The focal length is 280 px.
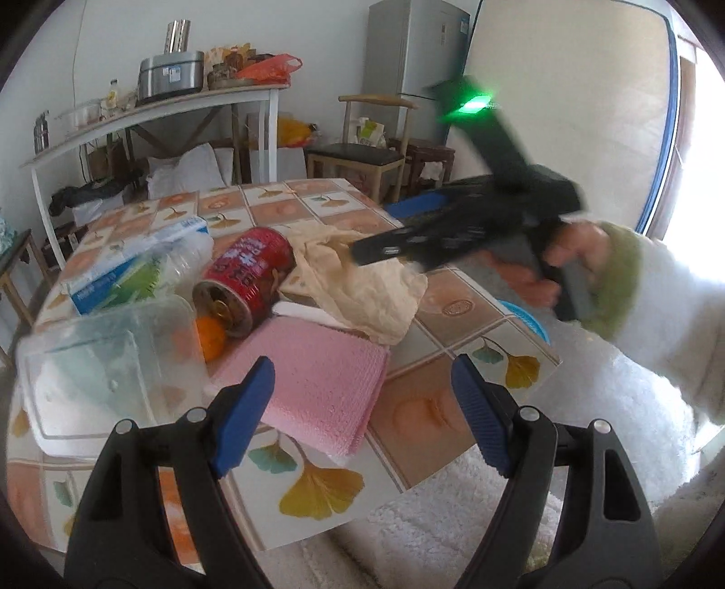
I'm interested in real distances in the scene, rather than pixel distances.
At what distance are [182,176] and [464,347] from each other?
4.991 feet

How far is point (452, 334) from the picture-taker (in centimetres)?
24.7

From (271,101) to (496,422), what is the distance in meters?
1.083

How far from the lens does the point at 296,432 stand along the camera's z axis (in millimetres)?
147

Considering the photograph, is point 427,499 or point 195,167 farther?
point 195,167

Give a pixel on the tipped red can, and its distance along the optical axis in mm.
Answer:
(247, 281), 197 mm

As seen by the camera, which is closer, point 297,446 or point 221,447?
point 221,447

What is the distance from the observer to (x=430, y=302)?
281mm

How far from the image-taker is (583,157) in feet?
3.213

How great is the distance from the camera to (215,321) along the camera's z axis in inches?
7.67

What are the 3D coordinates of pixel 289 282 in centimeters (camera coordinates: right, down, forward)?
(-6.6, -0.6, 23.9)

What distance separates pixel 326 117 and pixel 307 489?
253.4 centimetres

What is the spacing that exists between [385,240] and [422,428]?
0.424 feet

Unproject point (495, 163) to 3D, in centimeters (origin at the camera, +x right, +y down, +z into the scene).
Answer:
(7.7, -7.4, 14.0)

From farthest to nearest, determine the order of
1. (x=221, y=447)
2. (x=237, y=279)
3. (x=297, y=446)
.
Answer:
(x=237, y=279), (x=297, y=446), (x=221, y=447)

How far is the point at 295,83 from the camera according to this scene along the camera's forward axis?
1.774m

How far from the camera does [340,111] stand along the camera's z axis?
2.081 meters

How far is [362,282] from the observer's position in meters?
0.238

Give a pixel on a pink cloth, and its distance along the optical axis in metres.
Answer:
(312, 380), 0.166 metres
